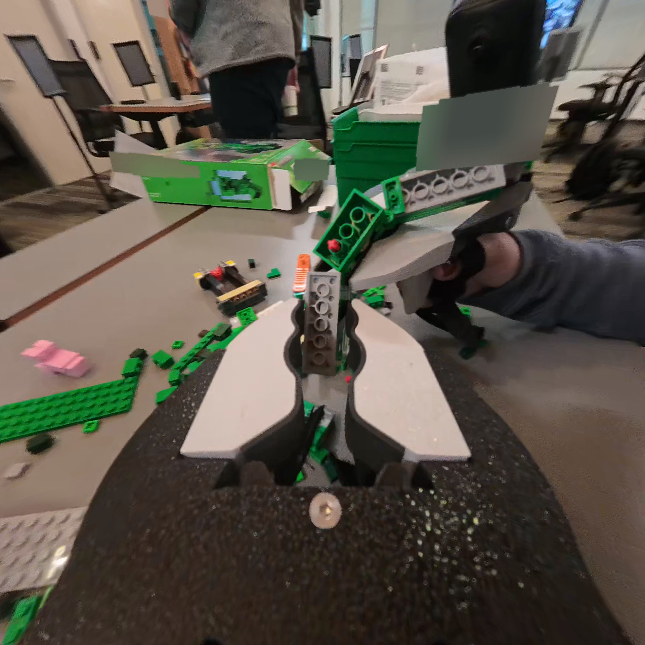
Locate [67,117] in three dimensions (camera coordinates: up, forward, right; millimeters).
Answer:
(2221, 2935, -2764)

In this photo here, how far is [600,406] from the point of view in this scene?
197mm

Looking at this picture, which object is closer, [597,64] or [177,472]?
[177,472]

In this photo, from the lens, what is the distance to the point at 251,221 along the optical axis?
461mm

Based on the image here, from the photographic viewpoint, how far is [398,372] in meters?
0.085

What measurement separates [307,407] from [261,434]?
136mm

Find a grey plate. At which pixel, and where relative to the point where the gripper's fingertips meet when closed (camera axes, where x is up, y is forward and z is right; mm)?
(320, 335), offset (-15, -26, -1)

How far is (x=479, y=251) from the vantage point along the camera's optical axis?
6.35 inches

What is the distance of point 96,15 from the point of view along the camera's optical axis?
3.056 meters

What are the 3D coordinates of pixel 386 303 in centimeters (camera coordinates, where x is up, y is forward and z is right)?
(2.0, 28.7, 6.8)

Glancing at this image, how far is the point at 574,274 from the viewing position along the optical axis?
0.221 meters

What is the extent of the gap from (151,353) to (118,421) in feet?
0.213

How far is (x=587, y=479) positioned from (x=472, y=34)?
10.22 inches

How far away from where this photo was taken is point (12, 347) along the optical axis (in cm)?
25.7

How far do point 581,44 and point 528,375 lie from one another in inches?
284.19

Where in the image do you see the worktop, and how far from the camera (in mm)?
(146,279), 339 mm

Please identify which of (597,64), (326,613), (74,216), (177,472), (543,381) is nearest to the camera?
(326,613)

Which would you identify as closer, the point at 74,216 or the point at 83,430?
the point at 83,430

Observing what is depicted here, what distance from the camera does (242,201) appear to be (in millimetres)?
492
